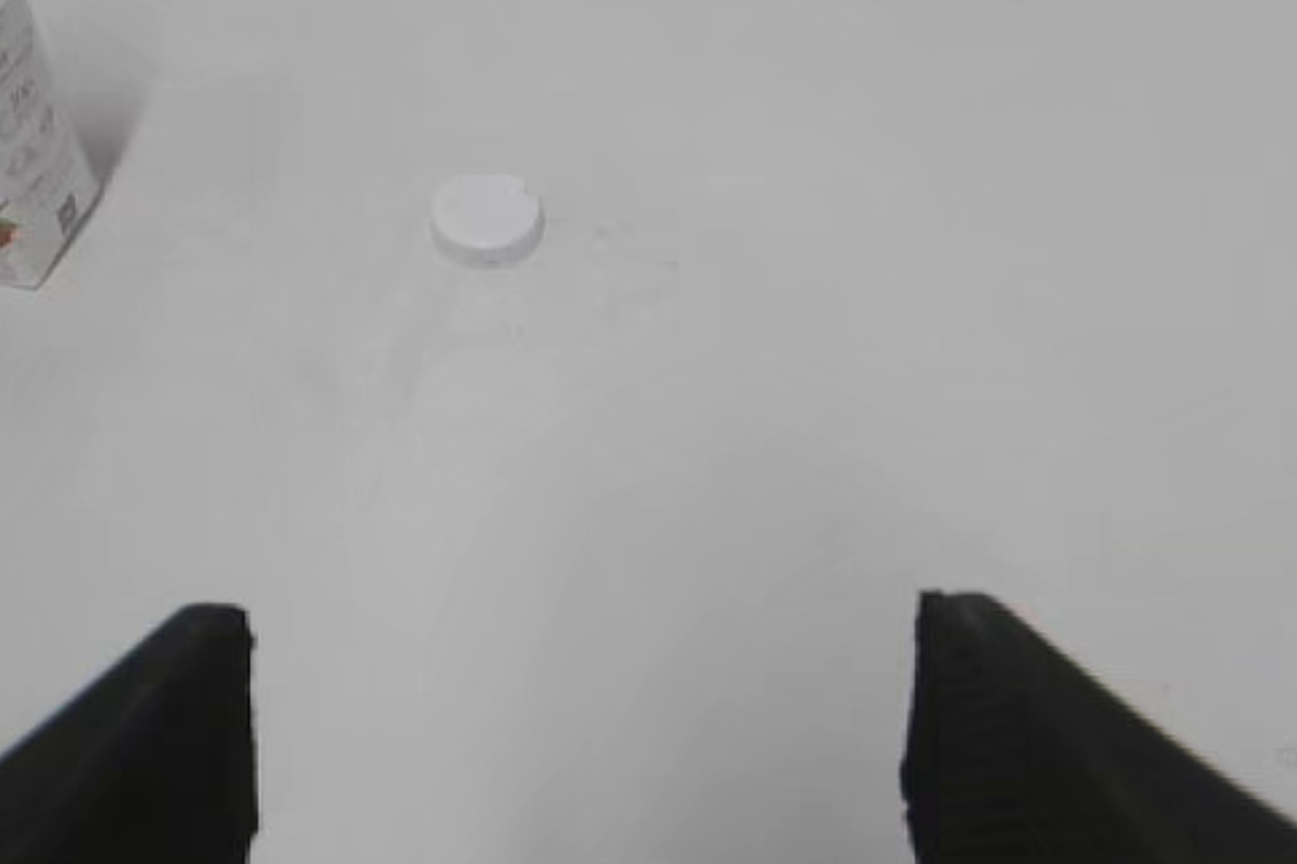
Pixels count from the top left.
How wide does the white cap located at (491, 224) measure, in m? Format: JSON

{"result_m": 0.04}

